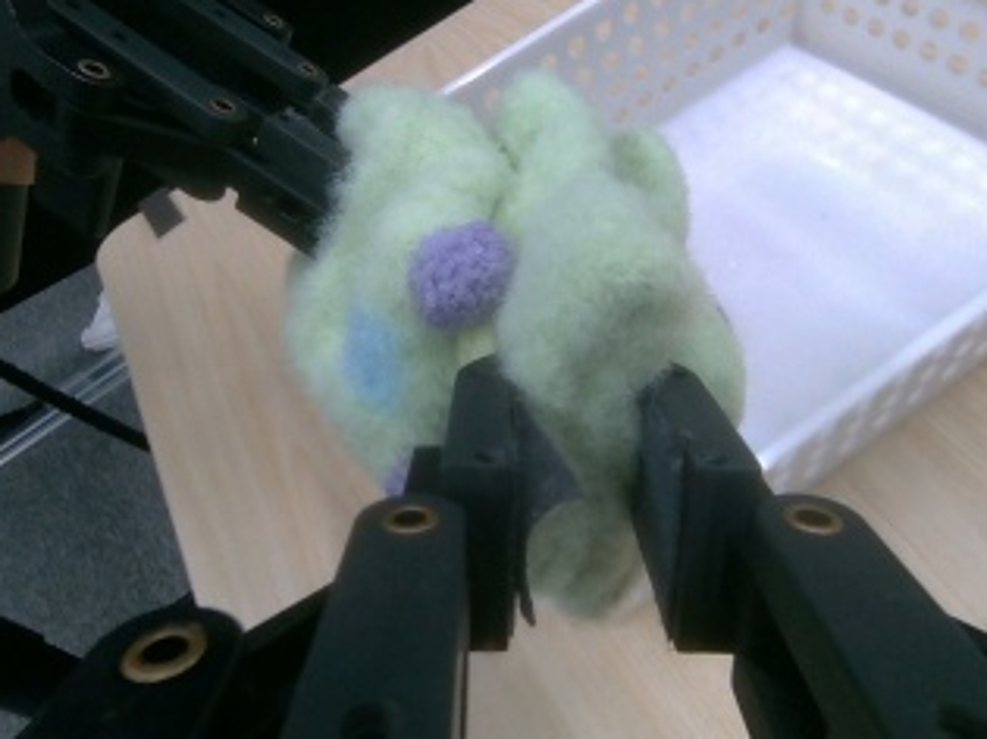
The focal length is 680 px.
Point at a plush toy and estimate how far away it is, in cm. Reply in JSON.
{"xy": [506, 242], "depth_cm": 10.1}
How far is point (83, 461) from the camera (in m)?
1.208
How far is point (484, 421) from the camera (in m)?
0.082
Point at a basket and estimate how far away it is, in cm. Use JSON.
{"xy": [919, 139], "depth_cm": 31.0}
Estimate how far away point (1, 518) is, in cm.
119.8
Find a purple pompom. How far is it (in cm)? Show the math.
Position in the image: (465, 255)
Opposite edges: (462, 227), (462, 327)
Apparent span = 327 - 227 = 100 px
True span ≈ 1.5 cm
Depth = focal length · true span / apparent span = 680 · 1.5 / 100 = 10.2 cm
